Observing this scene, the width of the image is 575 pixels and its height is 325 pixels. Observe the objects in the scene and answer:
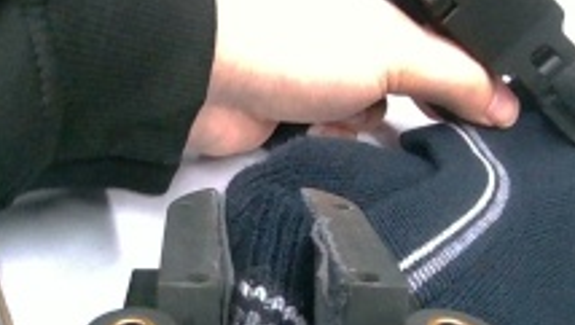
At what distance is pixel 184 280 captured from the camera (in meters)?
0.078

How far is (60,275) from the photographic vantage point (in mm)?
200

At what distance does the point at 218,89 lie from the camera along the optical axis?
0.667 ft

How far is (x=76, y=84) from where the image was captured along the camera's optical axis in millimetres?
167

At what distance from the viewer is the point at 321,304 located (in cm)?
9.2

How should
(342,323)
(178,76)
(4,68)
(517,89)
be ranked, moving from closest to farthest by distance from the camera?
(342,323), (4,68), (178,76), (517,89)

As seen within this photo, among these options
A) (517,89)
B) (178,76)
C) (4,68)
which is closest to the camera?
(4,68)

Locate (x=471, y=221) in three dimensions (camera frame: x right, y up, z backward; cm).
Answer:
(5.8, -2.0, -19.6)

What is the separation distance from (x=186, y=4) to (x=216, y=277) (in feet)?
0.419

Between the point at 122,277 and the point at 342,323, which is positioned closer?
the point at 342,323

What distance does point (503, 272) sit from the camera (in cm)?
19.5

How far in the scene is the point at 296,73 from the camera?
0.684ft

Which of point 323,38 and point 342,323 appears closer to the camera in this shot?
point 342,323

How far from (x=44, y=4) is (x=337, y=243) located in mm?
112

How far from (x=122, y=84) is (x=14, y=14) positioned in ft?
0.123

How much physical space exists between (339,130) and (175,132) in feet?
0.266

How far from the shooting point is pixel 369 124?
10.10 inches

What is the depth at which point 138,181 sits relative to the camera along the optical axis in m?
0.212

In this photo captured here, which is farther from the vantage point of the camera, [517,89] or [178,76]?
[517,89]

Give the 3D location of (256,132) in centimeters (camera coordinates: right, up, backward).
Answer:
(-1.3, 1.1, -23.5)

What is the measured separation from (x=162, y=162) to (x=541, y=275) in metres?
0.137

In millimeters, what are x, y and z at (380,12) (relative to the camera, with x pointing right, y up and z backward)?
(32, 53, -223)

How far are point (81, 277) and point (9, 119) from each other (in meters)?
0.073
